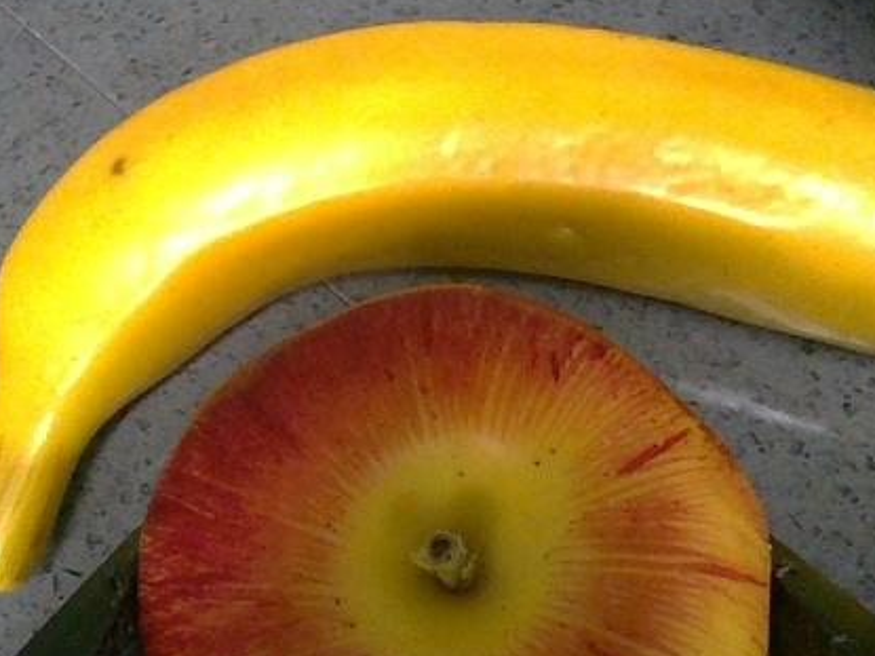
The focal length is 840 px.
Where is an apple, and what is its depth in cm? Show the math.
Position in the image: (456, 570)
Edge pixels: (140, 567), (768, 567)
Span in the image = 768 - 140 = 628 px
Physical span ≈ 5.7 cm
Distance = focal length * physical span / span in the image = 840 * 5.7 / 628 = 7.6 cm
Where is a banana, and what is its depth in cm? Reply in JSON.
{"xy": [751, 190], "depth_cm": 12.2}
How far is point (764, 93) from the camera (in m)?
0.12
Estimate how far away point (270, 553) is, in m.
0.08
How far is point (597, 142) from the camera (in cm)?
12.5
